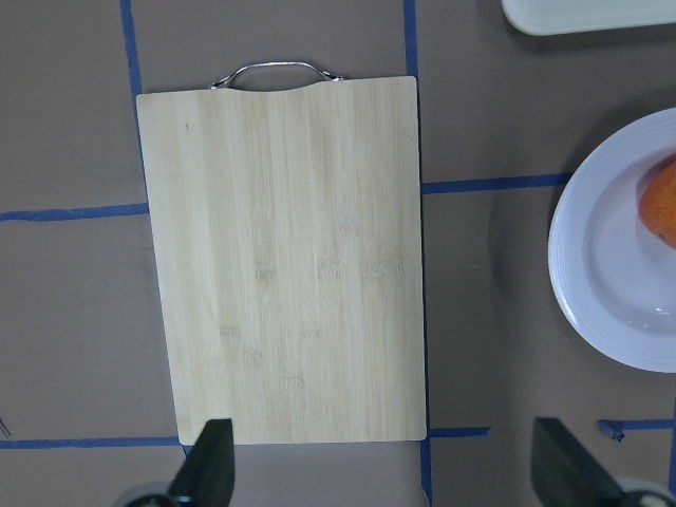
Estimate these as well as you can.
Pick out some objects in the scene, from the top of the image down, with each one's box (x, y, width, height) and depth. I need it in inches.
1. wooden cutting board: [137, 77, 289, 368]; 17.2 in
2. white plate: [548, 108, 128, 264]; 16.8 in

